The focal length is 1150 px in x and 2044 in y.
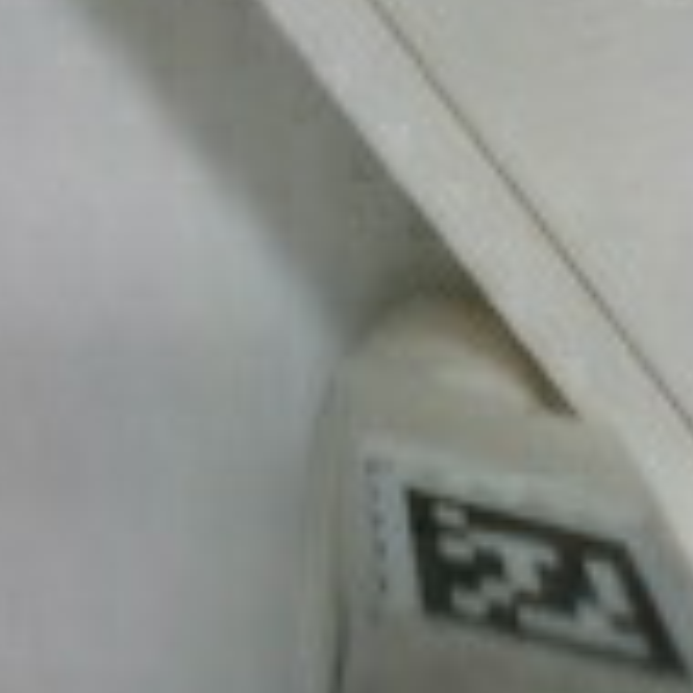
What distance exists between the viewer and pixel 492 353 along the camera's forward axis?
5.21 inches

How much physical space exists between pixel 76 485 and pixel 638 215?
0.07 meters

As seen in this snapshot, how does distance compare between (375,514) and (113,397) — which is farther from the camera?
(113,397)

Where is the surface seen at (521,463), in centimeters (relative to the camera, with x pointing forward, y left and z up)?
(11.0, -1.7, -0.6)

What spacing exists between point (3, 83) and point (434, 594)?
8.5 centimetres

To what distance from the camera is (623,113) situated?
0.388ft

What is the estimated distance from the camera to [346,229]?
0.15m

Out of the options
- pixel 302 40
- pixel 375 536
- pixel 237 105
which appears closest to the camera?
pixel 375 536

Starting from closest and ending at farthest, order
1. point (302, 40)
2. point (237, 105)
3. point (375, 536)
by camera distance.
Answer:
point (375, 536)
point (302, 40)
point (237, 105)

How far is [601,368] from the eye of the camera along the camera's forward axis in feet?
0.40

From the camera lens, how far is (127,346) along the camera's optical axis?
0.493ft

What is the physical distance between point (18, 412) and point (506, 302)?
0.216 ft

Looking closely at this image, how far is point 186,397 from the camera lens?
151mm

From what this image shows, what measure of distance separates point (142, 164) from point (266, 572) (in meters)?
0.03

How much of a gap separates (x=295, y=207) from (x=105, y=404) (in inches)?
1.12

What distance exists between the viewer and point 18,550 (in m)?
0.15

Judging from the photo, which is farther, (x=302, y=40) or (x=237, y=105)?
(x=237, y=105)

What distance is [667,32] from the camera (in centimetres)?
11.7

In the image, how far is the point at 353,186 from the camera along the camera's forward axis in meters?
0.15

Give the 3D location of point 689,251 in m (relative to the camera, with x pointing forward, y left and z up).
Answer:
(0.120, -0.036, 0.006)

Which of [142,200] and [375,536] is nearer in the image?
[375,536]

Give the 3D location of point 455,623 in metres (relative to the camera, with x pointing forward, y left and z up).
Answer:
(0.080, -0.008, -0.011)
